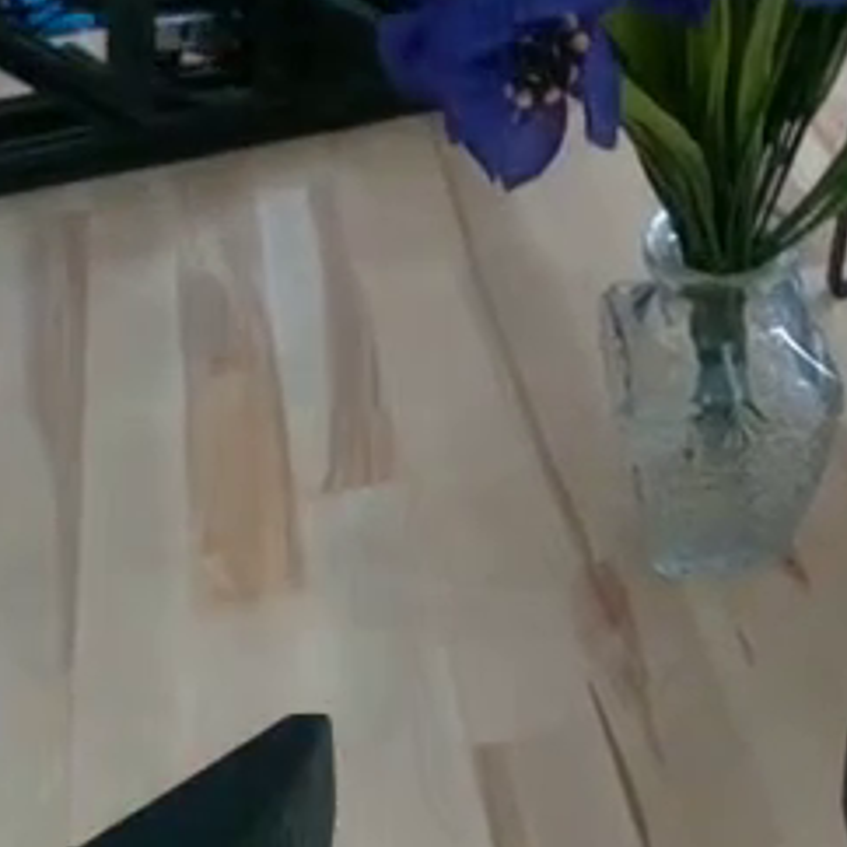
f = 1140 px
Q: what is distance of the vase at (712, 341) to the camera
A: 0.33 m
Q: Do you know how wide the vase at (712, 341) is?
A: 0.06 m
